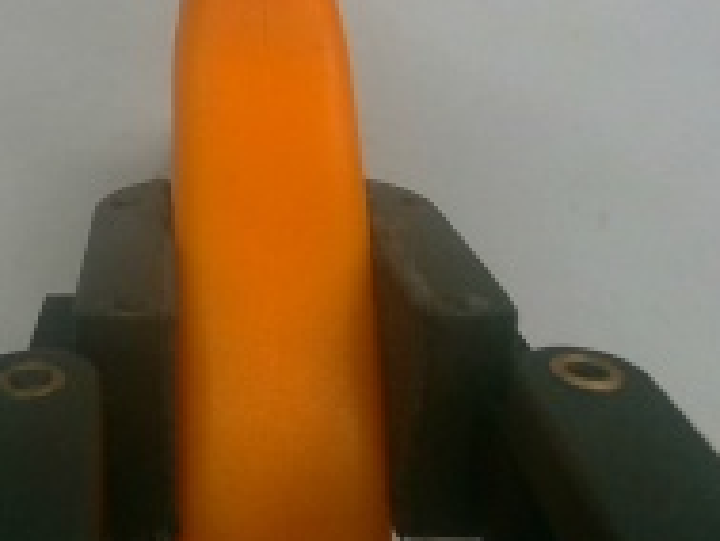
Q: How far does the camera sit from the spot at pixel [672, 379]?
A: 0.190 m
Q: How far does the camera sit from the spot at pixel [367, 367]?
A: 0.085 m
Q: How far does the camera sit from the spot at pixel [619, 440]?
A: 0.069 m
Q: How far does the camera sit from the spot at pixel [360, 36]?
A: 0.185 m
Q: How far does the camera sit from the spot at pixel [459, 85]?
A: 0.191 m
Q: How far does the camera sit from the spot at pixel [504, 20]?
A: 0.200 m
